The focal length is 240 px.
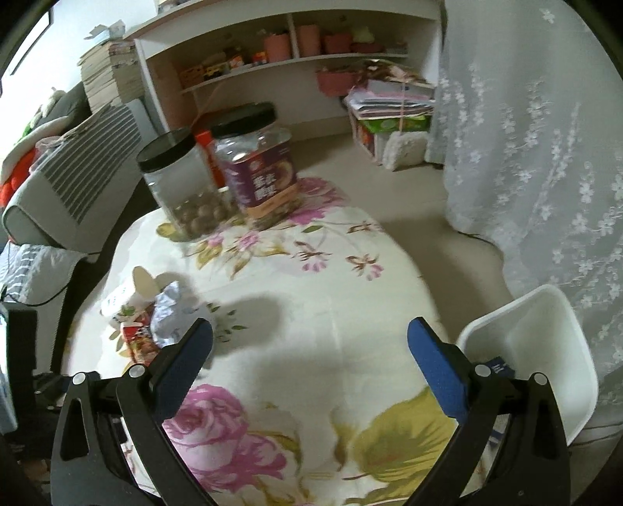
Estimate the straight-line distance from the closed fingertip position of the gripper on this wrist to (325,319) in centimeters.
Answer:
12.5

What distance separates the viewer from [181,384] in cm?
7.5

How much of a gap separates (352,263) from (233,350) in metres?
0.174

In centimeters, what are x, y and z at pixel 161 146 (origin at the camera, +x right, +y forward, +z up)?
(-20.7, 25.8, 14.8)

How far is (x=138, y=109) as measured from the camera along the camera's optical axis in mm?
657

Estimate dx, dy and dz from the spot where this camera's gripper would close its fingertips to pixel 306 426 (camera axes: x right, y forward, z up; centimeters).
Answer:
(-0.6, 5.0, -12.2)

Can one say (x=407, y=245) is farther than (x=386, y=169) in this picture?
No

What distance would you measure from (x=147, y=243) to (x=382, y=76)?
863mm

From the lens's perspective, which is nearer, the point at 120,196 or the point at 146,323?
the point at 146,323

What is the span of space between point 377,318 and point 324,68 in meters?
1.098

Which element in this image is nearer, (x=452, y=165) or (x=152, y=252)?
(x=152, y=252)

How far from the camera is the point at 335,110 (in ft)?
3.438

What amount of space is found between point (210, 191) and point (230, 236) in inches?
3.51

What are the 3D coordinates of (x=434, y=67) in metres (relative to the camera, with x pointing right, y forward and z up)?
(0.450, 0.591, 0.685)

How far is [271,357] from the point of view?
0.751 ft

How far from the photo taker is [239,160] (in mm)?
271

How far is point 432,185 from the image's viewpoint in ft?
2.547

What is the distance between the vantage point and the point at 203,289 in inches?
11.46

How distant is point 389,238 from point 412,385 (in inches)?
7.62

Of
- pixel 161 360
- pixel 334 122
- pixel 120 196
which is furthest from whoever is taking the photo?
pixel 334 122

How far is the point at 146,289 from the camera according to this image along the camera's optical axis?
0.828 ft

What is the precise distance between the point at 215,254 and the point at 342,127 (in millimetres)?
1069

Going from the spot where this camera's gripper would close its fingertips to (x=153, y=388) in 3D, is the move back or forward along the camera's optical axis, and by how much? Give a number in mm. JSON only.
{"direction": "back", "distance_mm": 71}

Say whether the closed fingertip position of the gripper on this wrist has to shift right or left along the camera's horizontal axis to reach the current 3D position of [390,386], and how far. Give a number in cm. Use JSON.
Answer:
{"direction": "right", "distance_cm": 7.3}

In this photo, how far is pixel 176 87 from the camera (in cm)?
65.7

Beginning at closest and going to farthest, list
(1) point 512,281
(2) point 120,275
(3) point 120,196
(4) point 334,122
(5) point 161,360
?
1. (5) point 161,360
2. (2) point 120,275
3. (1) point 512,281
4. (3) point 120,196
5. (4) point 334,122

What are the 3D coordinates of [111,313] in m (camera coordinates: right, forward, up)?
(-0.258, 0.223, -0.077)
